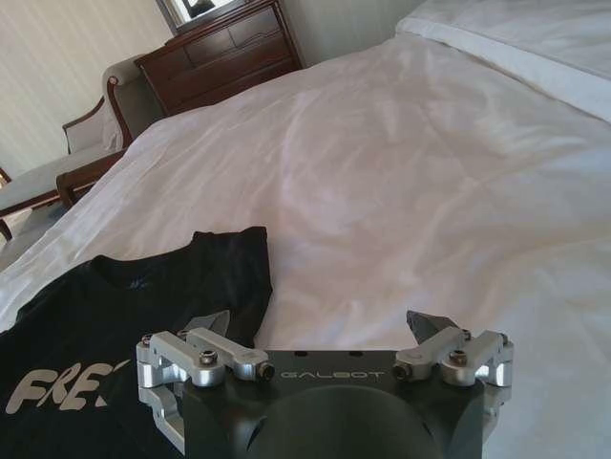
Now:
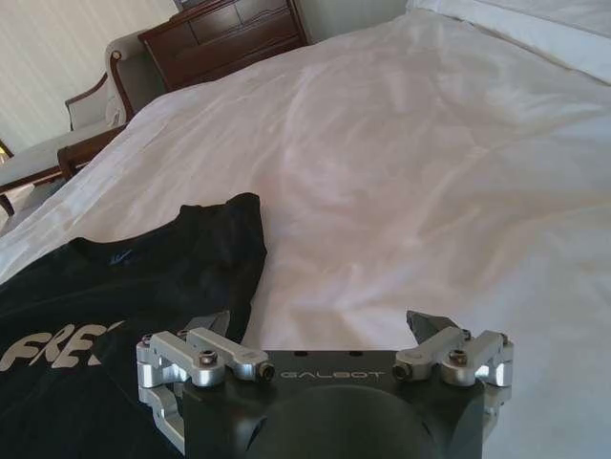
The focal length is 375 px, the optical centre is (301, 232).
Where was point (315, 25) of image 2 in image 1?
[308, 47]
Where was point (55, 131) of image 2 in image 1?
[53, 155]
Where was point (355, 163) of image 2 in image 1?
[352, 195]
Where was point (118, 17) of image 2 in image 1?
[115, 43]
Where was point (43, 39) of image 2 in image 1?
[41, 66]
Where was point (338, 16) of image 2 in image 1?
[329, 37]
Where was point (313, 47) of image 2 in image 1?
[307, 71]
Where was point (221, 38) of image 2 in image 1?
[215, 61]
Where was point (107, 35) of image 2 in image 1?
[104, 62]
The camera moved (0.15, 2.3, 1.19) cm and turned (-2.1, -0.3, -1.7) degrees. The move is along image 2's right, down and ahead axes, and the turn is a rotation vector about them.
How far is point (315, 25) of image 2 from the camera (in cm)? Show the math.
Same point in image 1: (308, 47)
Lens distortion: small
With the camera's turn undone = (308, 47) rotated by (2.1, 0.3, 1.7) degrees = (316, 30)
Disparity in y = 30 - 25 = 5 px, too small to triangulate
Depth by eye ≈ 303.2 cm
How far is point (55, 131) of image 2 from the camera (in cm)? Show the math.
Same point in image 1: (53, 155)
Lens distortion: small
With the camera's turn undone = (53, 155) rotated by (2.1, 0.3, 1.7) degrees = (56, 133)
Disparity in y = 133 - 131 = 2 px, too small to triangulate
Depth by eye ≈ 366.4 cm
